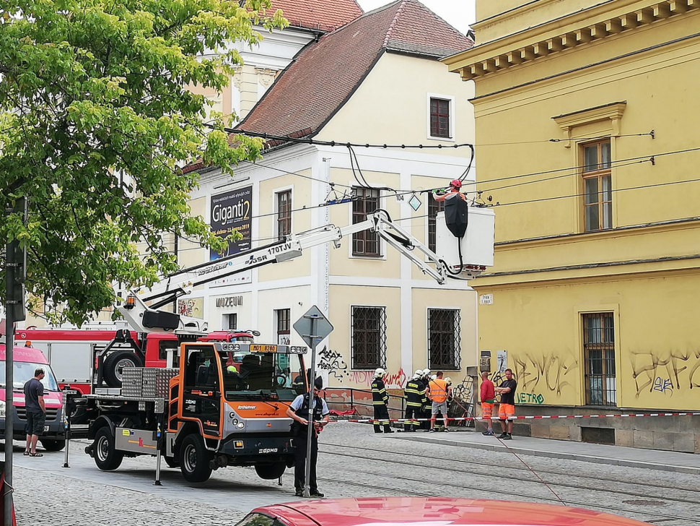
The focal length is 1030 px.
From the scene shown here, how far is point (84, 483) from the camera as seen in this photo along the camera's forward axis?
54.6ft

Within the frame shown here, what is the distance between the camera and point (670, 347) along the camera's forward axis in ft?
74.7

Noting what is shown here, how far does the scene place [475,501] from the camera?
3990 mm

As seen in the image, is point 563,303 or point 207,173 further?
point 207,173

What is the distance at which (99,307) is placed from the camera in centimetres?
1207

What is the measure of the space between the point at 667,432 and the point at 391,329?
14860mm

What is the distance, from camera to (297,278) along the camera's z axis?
116 feet

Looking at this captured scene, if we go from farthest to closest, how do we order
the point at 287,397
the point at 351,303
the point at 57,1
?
the point at 351,303 → the point at 287,397 → the point at 57,1

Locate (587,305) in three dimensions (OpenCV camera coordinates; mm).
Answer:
(5714, 1015, 24766)

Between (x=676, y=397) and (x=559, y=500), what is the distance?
31.9ft

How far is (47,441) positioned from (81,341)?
24.5ft

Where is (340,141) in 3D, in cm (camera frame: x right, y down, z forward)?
(-31, -416, 3525)

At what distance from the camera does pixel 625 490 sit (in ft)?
54.0

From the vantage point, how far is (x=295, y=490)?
15.8 meters

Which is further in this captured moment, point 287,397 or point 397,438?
point 397,438

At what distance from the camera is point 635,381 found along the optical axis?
23.4 metres

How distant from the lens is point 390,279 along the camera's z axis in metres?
36.3

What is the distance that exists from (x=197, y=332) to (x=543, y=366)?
8.67 meters

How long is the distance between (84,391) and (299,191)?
1015 centimetres

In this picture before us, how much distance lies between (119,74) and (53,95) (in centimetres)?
77

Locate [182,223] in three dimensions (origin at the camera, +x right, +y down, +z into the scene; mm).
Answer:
(-2042, -481, 12594)

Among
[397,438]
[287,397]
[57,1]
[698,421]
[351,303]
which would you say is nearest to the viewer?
[57,1]

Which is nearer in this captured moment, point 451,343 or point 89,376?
point 89,376
